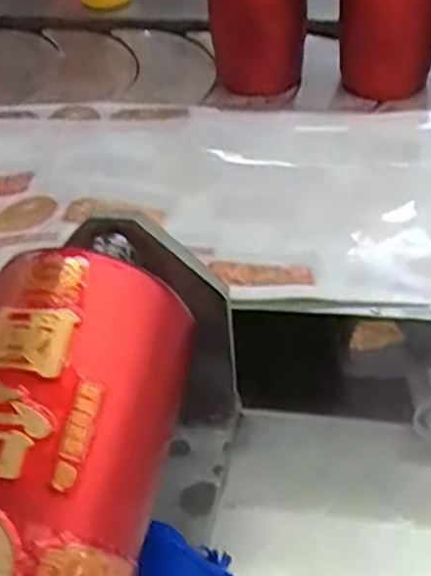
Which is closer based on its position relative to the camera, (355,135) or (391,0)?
(355,135)

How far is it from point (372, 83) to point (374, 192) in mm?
191

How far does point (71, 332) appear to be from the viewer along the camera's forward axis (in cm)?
23.6

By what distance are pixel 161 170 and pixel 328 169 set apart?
4.49 inches

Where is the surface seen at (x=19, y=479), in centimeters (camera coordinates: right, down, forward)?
(-6.2, 6.0, 20.8)

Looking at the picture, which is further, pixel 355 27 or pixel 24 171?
pixel 355 27

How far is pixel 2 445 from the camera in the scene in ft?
0.699

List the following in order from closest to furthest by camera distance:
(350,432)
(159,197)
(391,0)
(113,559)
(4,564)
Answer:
1. (4,564)
2. (113,559)
3. (350,432)
4. (159,197)
5. (391,0)

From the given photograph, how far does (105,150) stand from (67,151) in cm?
2.6

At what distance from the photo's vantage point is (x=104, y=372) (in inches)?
9.35

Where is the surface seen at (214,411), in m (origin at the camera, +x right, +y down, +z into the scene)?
(-0.001, 0.067, 0.358)

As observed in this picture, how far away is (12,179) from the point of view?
47.6 centimetres

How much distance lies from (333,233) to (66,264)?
210 mm

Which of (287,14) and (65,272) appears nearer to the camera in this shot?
(65,272)

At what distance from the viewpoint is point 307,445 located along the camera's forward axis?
357 mm

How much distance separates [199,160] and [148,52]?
0.763 ft

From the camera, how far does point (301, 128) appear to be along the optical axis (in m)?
0.503

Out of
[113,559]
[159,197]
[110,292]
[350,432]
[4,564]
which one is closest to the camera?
[4,564]

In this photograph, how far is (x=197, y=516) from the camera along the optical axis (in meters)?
0.314

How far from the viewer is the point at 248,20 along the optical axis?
56.3cm

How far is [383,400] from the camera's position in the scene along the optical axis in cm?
38.1

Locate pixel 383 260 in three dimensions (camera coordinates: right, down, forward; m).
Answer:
(0.098, -0.015, 0.395)

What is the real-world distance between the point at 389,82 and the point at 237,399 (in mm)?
354
